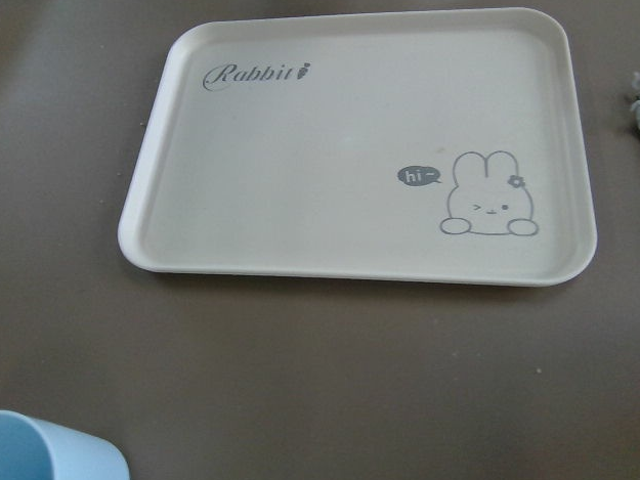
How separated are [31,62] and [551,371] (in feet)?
1.580

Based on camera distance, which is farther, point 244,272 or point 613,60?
point 613,60

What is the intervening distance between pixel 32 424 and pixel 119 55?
322 mm

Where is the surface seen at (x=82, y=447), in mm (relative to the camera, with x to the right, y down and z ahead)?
(-116, 102, 232)

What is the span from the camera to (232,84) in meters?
0.380

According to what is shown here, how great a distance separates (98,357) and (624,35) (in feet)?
1.429

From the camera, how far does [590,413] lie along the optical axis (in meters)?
0.254

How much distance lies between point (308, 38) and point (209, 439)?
1.012 feet

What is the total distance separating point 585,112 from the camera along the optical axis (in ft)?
1.077

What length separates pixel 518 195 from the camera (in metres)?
0.308

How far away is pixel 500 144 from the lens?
32.5 centimetres

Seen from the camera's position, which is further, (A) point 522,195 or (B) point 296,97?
(B) point 296,97

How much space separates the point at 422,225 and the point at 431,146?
6.2 centimetres

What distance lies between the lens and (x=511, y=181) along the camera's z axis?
313mm

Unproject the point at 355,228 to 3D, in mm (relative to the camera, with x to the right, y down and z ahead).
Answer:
(24, -8, 315)

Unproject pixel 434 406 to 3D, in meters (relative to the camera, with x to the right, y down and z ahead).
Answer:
(0.064, 0.094, 0.266)

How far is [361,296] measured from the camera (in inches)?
11.68

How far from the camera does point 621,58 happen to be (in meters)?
0.342

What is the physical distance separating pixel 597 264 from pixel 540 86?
0.137 meters

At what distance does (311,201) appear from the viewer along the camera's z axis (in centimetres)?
32.8

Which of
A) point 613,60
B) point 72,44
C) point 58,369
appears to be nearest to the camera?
point 58,369

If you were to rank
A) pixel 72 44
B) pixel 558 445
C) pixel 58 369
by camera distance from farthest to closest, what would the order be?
pixel 72 44
pixel 58 369
pixel 558 445

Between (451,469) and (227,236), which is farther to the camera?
(227,236)
